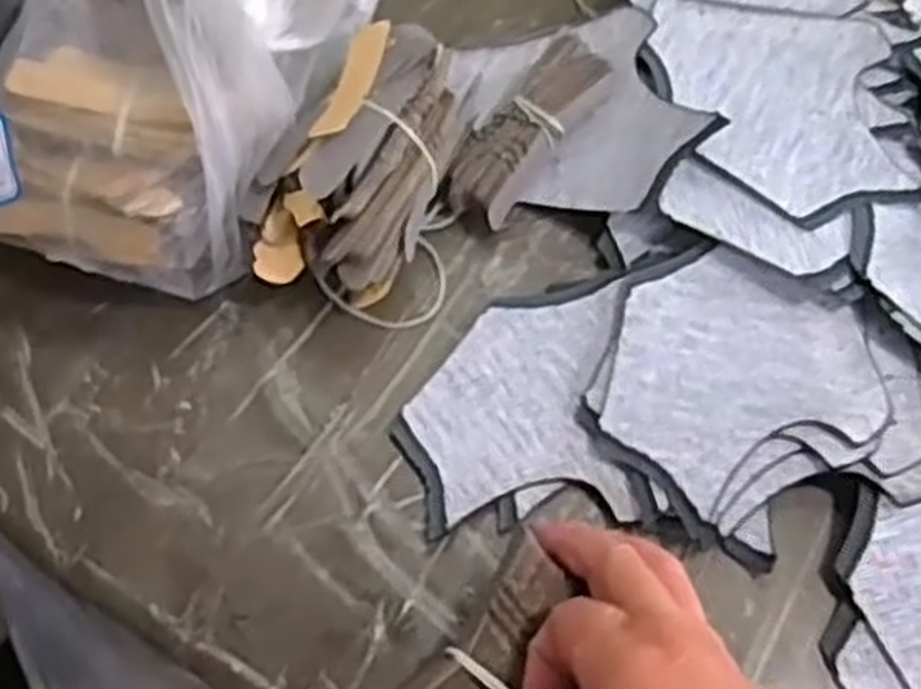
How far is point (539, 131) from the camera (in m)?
0.484
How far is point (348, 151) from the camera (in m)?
0.439
